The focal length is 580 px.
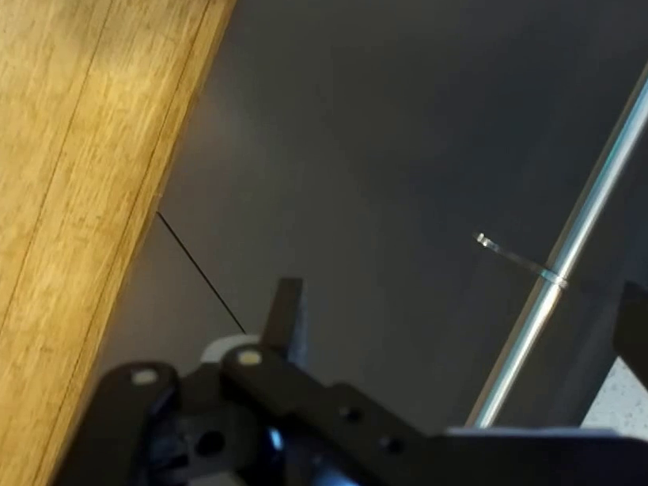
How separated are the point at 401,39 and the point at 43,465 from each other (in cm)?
104.6

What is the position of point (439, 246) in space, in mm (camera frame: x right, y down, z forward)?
(85, 3, 421)

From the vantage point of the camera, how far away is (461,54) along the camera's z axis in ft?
1.480

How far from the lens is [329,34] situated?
2.061ft

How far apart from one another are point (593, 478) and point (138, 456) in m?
0.068

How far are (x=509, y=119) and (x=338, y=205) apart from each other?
192 millimetres

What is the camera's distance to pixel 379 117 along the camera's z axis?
1.705ft

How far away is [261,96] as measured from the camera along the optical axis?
73.6 cm

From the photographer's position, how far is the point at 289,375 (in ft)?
0.354

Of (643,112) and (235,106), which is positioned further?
(235,106)

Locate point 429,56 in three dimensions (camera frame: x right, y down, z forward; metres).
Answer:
(0.089, -0.157, 0.483)

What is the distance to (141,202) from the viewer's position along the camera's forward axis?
1.035 m

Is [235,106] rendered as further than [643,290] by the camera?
Yes

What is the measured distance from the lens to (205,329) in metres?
0.707

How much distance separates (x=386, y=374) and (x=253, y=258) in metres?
0.259

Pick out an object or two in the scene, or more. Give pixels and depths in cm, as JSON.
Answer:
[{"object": "handle", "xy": [587, 222], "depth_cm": 29.5}]

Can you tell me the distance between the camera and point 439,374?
39.4 centimetres

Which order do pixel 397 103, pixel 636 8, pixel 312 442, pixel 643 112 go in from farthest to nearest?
pixel 397 103 > pixel 636 8 > pixel 643 112 > pixel 312 442
